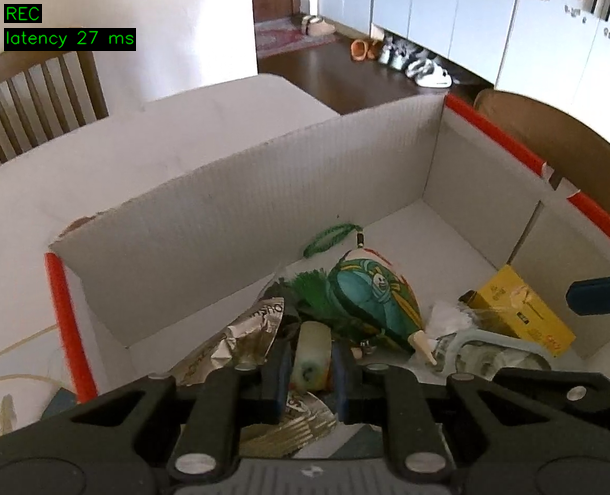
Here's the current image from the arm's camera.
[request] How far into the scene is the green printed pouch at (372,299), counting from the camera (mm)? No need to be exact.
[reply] 208
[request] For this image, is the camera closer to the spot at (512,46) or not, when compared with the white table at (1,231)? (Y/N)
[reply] N.
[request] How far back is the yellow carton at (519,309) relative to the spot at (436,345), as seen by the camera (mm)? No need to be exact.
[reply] 30
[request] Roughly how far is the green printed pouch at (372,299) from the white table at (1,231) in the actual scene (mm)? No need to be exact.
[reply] 385
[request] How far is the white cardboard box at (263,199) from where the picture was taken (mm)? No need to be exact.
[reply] 239
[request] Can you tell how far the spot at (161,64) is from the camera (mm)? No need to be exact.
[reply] 1065
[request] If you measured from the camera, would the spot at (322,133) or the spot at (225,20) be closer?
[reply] spot at (322,133)
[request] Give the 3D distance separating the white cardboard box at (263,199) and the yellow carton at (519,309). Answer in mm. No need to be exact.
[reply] 175
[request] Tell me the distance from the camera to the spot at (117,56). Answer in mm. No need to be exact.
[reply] 966
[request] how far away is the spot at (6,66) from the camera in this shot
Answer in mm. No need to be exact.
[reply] 712
